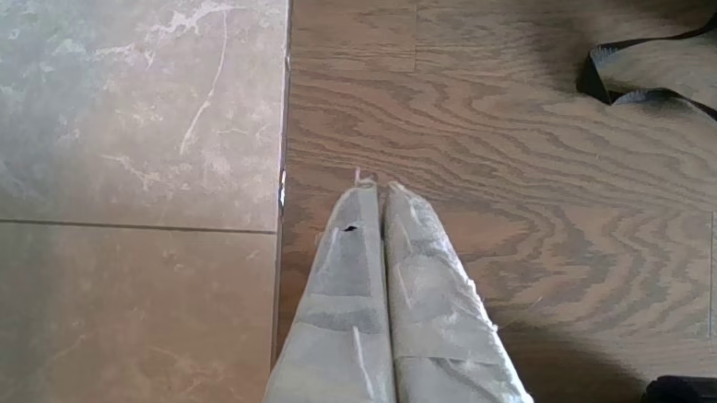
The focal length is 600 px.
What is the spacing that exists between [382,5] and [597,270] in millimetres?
349

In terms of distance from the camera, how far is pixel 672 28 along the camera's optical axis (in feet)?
2.084

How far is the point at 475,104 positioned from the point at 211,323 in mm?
347

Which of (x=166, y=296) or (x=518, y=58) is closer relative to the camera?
(x=166, y=296)

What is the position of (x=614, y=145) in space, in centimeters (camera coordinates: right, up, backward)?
(26.1, 5.6, -62.2)

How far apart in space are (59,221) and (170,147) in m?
0.135

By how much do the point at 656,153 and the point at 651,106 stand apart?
4.9cm

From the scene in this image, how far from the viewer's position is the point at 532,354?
0.602m

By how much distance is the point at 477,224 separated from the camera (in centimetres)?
60.9

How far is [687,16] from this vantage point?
0.636 meters

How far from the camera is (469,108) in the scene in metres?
0.618

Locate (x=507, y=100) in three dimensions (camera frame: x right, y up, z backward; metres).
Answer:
(0.152, 0.102, -0.620)

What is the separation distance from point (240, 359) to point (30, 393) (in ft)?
0.713

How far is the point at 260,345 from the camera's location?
1.915 feet

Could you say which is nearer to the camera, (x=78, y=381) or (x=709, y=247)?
(x=78, y=381)

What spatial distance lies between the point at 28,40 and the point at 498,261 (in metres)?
0.532

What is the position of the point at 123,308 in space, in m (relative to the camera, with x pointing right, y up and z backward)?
(-0.235, -0.108, -0.580)

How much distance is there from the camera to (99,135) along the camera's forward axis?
1.948 ft

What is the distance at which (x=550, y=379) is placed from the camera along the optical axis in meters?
0.601

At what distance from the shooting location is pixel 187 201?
59.3 centimetres
